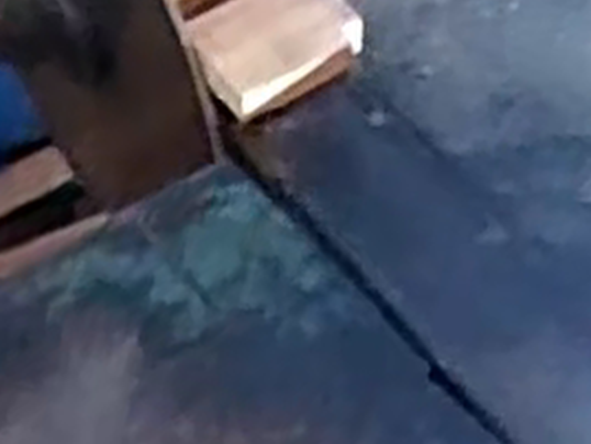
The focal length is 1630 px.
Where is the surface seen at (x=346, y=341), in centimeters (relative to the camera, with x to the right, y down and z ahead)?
(1.8, 4.3, 58.7)

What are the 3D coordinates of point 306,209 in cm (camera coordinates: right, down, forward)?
(0.4, -0.5, 62.2)

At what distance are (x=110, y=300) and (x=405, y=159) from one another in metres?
0.128

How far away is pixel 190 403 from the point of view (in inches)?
22.51

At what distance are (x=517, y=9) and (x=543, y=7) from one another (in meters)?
0.011

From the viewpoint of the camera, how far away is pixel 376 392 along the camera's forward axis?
1.887 ft

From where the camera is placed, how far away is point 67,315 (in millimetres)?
596

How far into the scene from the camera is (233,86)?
645mm

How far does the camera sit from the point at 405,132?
25.40 inches

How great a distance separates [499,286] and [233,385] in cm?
10.5

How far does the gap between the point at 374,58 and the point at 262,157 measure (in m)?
0.069

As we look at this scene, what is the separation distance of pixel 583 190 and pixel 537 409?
10.0 centimetres

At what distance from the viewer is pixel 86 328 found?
59.1 cm

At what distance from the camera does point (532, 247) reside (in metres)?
0.609

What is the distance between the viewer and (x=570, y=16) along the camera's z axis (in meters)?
0.678

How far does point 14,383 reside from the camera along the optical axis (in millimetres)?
576

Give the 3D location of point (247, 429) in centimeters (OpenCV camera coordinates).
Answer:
(-1.7, 7.2, 56.6)
